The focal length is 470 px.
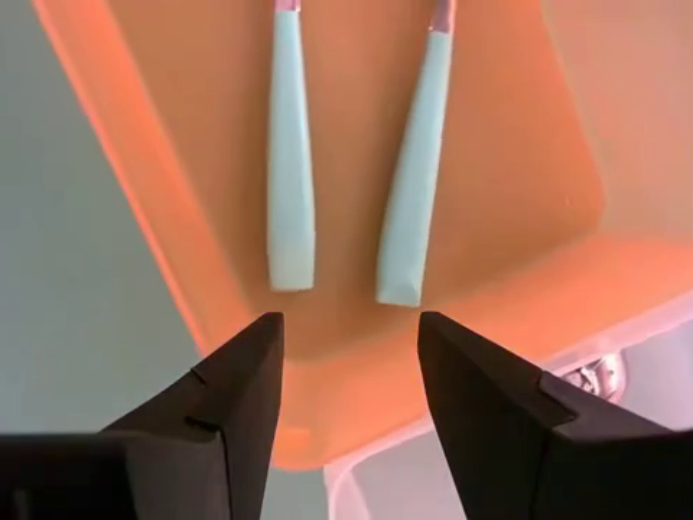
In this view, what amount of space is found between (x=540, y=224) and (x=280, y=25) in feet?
0.46

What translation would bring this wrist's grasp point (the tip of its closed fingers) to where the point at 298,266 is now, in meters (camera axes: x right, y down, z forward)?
(-0.025, -0.016, 0.082)

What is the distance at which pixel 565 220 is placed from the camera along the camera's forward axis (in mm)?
216

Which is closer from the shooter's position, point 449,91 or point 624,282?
point 624,282

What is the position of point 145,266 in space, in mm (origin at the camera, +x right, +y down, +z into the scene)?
(-85, 3, 192)

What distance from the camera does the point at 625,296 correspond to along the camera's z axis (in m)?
0.16

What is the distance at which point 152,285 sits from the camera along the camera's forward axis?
0.633 feet

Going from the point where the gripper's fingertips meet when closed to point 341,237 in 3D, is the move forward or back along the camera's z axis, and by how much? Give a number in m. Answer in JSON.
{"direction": "forward", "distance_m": 0.092}

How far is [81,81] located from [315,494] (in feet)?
0.66

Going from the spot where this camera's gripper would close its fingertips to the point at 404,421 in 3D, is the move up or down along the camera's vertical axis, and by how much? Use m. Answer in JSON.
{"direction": "down", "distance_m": 0.032}

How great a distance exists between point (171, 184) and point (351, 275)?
84 mm

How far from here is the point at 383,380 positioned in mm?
179

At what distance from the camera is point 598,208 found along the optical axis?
0.713 ft

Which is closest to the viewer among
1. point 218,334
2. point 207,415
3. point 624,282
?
point 207,415

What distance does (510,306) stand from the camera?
19.3cm

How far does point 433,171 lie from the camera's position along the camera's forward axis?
0.643 feet

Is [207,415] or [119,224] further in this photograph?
[119,224]

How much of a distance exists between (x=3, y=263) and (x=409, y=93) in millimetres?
183

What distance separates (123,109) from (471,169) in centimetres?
14.8

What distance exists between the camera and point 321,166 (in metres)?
0.20

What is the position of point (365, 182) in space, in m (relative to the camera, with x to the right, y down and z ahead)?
(0.008, -0.033, 0.201)

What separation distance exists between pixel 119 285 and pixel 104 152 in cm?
5.5

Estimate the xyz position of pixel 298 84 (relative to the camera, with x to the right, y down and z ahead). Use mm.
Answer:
(-19, -70, 185)

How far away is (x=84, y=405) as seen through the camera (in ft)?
0.64

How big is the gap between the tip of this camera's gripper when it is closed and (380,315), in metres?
0.10

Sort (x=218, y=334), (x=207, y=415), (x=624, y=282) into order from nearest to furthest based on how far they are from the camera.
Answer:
1. (x=207, y=415)
2. (x=624, y=282)
3. (x=218, y=334)
